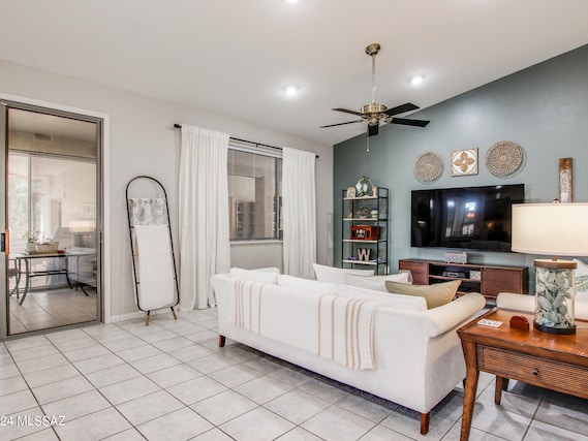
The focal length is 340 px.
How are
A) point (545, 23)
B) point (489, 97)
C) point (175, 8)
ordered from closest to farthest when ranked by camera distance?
point (175, 8), point (545, 23), point (489, 97)

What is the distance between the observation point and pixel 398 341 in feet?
6.54

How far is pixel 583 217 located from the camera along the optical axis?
168cm

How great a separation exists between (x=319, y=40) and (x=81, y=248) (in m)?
3.53

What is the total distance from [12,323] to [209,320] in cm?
197

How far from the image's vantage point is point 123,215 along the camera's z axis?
13.9ft

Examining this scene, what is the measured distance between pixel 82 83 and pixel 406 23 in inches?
140

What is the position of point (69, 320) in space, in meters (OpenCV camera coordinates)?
(-2.55, 1.14, 3.98)

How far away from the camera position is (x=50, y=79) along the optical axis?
3.74m

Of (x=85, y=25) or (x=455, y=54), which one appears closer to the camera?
(x=85, y=25)

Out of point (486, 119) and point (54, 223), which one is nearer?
point (54, 223)

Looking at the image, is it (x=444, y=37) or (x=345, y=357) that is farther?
(x=444, y=37)

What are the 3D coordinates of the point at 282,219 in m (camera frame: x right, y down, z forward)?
(-0.19, -0.02, 6.01)

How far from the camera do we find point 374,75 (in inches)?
169

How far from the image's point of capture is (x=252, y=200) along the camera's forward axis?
5.83 m

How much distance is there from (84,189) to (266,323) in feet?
9.19

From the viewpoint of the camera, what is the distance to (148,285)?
4.17 metres

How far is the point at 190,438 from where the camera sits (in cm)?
195

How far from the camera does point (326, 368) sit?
243 centimetres

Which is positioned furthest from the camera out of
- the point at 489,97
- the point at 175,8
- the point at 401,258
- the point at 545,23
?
the point at 401,258

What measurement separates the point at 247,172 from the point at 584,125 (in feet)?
15.5

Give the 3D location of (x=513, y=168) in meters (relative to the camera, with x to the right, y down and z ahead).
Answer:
(3.11, -0.73, 4.73)

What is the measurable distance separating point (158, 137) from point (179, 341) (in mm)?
2594
